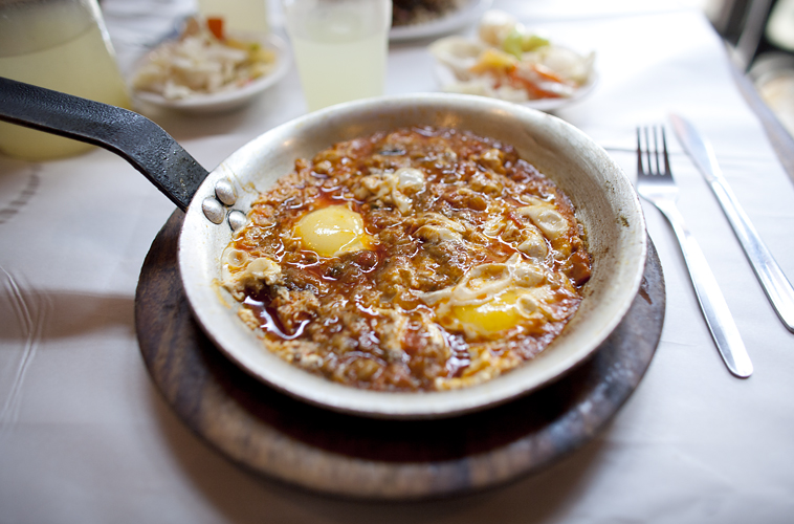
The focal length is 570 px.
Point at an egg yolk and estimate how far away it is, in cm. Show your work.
Pixel: (332, 231)
Opposite edges: (294, 228), (368, 235)
Apparent size = √((368 - 294)² + (235 - 228)²) = 74 px
Real size ≈ 3.7 cm
Depth = focal length × real size / apparent size = 570 × 3.7 / 74 = 28.5 cm
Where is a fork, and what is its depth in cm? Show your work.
Pixel: (693, 256)
Opposite edges: (637, 128), (744, 377)
Apparent size = √((744 - 637)² + (377 - 128)²) = 271 px
Real size ≈ 14.5 cm
Depth = focal length × real size / apparent size = 570 × 14.5 / 271 = 30.5 cm
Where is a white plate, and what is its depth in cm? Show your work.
Pixel: (230, 94)
Opposite edges: (140, 101), (289, 61)
Apparent size = √((289 - 140)² + (101 - 61)²) = 154 px
Real size ≈ 11.2 cm
Depth = focal length × real size / apparent size = 570 × 11.2 / 154 = 41.5 cm
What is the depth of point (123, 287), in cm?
30.1
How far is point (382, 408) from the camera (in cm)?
19.3
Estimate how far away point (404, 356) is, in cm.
23.1
